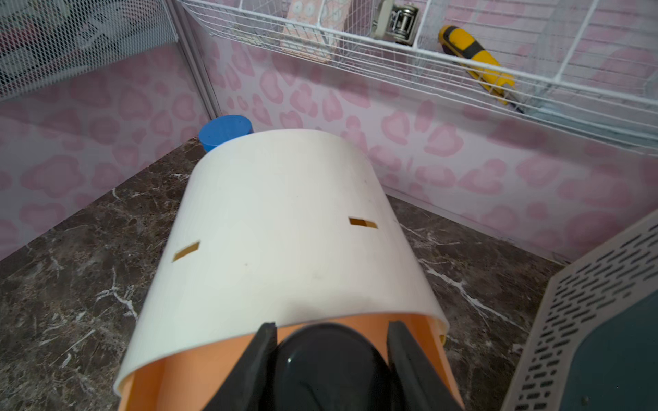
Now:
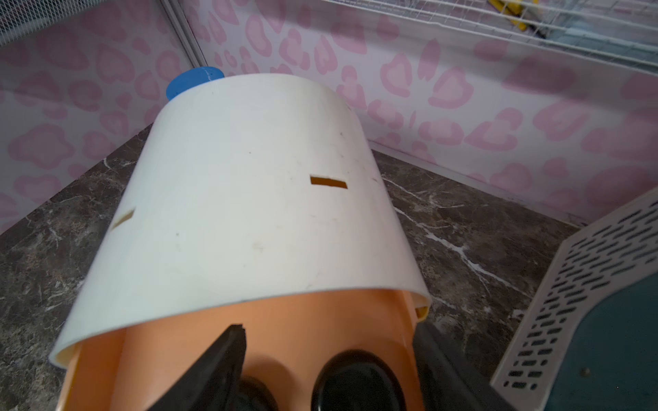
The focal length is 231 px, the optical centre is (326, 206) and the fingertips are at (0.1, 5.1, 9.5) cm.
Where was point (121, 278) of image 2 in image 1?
[192, 302]
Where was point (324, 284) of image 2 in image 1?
[373, 308]
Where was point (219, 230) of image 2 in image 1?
[278, 262]
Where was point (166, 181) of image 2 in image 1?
[220, 218]
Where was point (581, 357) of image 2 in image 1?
[579, 388]
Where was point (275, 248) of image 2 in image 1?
[330, 278]
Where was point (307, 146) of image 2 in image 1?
[342, 193]
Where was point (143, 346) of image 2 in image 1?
[183, 375]
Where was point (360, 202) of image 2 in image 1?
[389, 240]
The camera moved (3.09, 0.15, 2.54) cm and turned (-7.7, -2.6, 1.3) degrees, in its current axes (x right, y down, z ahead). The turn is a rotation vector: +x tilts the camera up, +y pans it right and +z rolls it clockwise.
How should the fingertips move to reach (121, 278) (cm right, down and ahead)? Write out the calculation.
In image 1: (192, 302)
Lens distortion: small
Without the rotation = (192, 302) rotated by (7.7, 2.6, -1.3) degrees = (213, 268)
Parallax in x = 213 - 121 = 92 px
Pixels from centre = 213 - 326 = -113 px
Depth = (focal length · move right - pixels from centre · move ahead) / parallax = (231 · 3.09 - (-113) · 2.54) / 92 = (713.79 - (-287.02)) / 92 = 1000.81 / 92 = 10.9 cm
Right of the camera ≈ -9.7 cm
Down from the camera ≈ 3.2 cm
From the fingertips = (right, down, depth) - fingertips = (-9.7, 3.2, 10.9) - (0.1, 5.1, 9.5) = (-9.8, -1.9, 1.4) cm
Between the fingers? no
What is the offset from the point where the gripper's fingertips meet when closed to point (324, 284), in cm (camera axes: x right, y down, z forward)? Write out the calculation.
In image 1: (373, 308)
Lens distortion: small
Without the rotation = (373, 308) rotated by (7.7, 2.6, -1.3) degrees = (383, 272)
Parallax in x = 383 - 324 = 59 px
Pixels from centre = 383 - 326 = 57 px
Depth = (focal length · move right - pixels from centre · move ahead) / parallax = (231 · 3.09 - 57 · 2.54) / 59 = (713.79 - 144.78) / 59 = 569.01 / 59 = 9.6 cm
Right of the camera ≈ -0.1 cm
Down from the camera ≈ 3.0 cm
From the fingertips = (right, down, depth) - fingertips = (-0.1, 3.0, 9.6) - (0.1, 5.1, 9.5) = (-0.2, -2.1, 0.1) cm
Between the fingers? maybe
